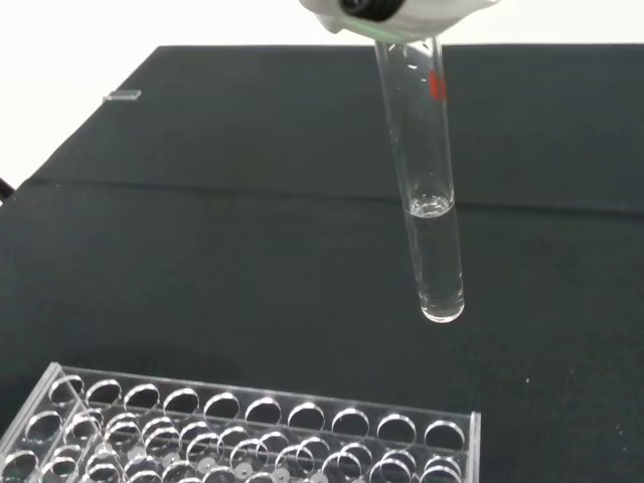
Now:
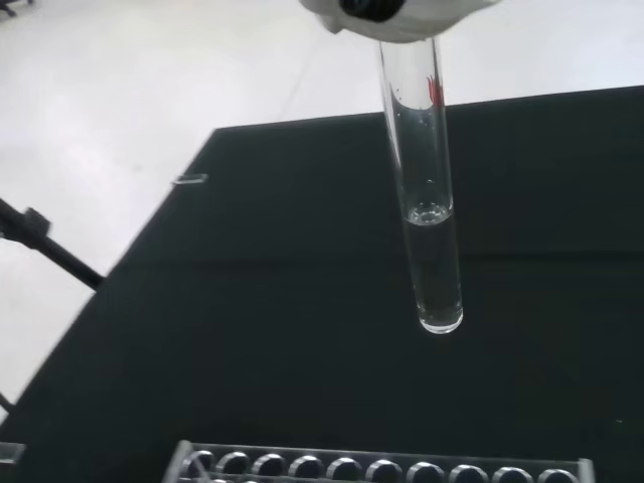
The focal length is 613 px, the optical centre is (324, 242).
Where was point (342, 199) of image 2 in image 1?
[280, 132]
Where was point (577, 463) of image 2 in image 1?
[466, 419]
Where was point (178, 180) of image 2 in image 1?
[109, 95]
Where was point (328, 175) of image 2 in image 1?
[270, 106]
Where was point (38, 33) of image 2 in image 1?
out of view
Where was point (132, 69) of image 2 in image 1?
out of view
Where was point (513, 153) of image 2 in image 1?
[465, 103]
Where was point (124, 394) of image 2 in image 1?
[7, 311]
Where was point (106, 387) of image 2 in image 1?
out of view
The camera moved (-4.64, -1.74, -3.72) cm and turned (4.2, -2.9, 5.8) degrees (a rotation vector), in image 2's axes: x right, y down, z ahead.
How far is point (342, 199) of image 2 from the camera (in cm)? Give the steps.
In image 1: (280, 132)
Lens distortion: small
With the camera's turn undone = (280, 132) rotated by (-4.2, 2.9, -5.8) degrees = (303, 181)
Parallax in x = 303 - 342 = -39 px
Pixels from centre = 303 - 324 = -21 px
Depth = (focal length * move right - pixels from centre * move ahead) / parallax = (613 * (-4.64) - (-21) * (-3.72)) / (-39) = (-2844.32 - 78.12) / (-39) = -2922.44 / (-39) = 74.9 cm
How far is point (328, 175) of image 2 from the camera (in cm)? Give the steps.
In image 1: (270, 106)
Lens distortion: small
With the camera's turn undone = (270, 106) rotated by (-4.2, 2.9, -5.8) degrees = (291, 157)
Parallax in x = 291 - 328 = -37 px
Pixels from centre = 291 - 324 = -33 px
Depth = (focal length * move right - pixels from centre * move ahead) / parallax = (613 * (-4.64) - (-33) * (-3.72)) / (-37) = (-2844.32 - 122.76) / (-37) = -2967.08 / (-37) = 80.2 cm
